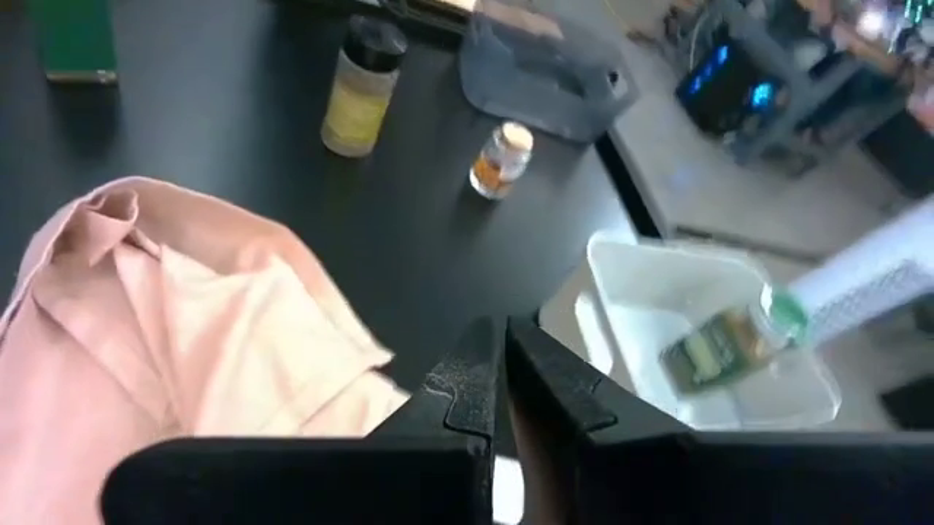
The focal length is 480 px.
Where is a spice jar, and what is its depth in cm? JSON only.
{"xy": [374, 45], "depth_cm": 33.4}
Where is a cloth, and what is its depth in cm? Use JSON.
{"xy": [183, 333], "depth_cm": 23.8}
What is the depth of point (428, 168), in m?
0.44
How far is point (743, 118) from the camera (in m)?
2.96
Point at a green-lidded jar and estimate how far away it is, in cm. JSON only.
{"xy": [750, 333], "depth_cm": 33.6}
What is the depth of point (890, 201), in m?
3.57
